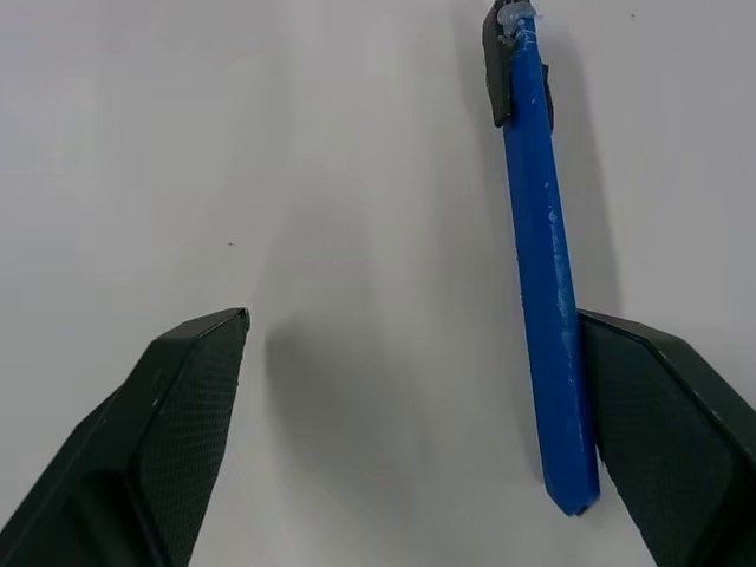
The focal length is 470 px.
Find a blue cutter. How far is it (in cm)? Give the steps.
Position in the image: (542, 236)
Edges: (517, 260), (568, 253)
Span in the image = √((568 - 517)² + (260 - 253)²) = 51 px
True span ≈ 1.0 cm
Depth = focal length · true span / span in the image = 470 · 1.0 / 51 = 9.2 cm
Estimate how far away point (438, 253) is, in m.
0.111
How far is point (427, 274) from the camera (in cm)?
11.0
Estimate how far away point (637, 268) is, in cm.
10.3
